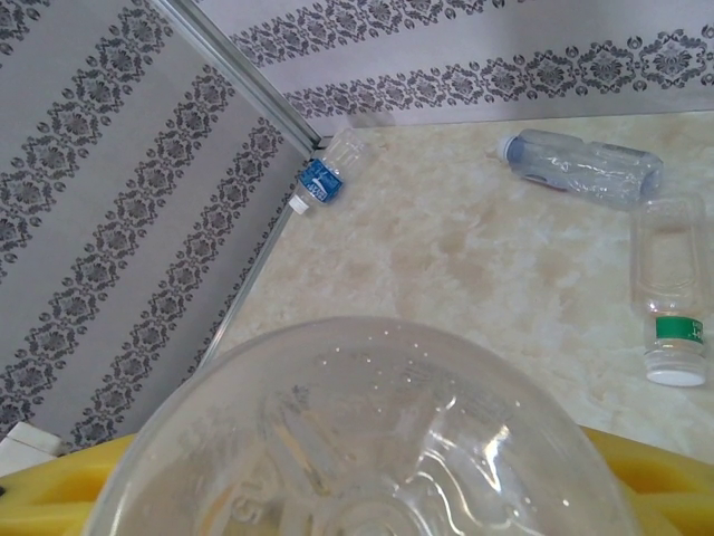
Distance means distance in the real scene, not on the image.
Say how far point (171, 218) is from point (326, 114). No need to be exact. 0.34 m
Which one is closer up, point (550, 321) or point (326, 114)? point (550, 321)
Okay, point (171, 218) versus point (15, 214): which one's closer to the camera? point (15, 214)
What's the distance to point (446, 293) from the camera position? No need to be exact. 0.54 m
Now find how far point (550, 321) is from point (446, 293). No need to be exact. 0.13 m
